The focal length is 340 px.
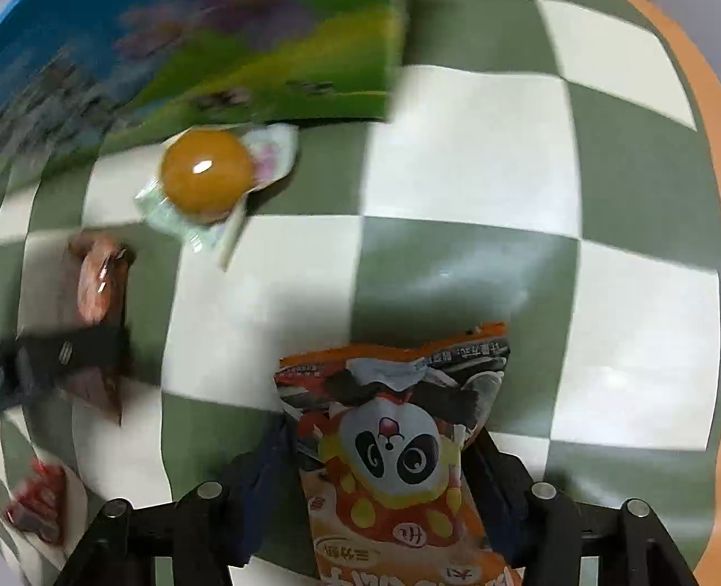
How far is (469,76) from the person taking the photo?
0.421 feet

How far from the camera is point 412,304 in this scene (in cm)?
12.3

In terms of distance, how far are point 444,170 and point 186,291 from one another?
122mm

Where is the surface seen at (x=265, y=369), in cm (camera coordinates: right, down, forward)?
(-3.8, 3.0, 13.2)

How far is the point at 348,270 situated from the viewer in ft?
0.428

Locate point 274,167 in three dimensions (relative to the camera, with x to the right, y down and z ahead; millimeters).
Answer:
(-35, -51, 131)

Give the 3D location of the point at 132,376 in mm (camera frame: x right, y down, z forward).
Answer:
(-116, 39, 143)

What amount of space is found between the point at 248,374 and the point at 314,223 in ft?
0.219

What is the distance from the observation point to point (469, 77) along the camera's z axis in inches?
5.06

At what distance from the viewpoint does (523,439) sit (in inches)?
4.31

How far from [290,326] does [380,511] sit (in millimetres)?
76

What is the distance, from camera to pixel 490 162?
12.5 centimetres

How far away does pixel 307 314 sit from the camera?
0.432 ft

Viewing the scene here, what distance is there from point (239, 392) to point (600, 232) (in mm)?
162

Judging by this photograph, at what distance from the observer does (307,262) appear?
0.134m

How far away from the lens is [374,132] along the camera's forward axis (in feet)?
0.441

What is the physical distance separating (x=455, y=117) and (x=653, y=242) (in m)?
0.100

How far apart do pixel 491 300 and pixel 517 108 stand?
0.286 feet
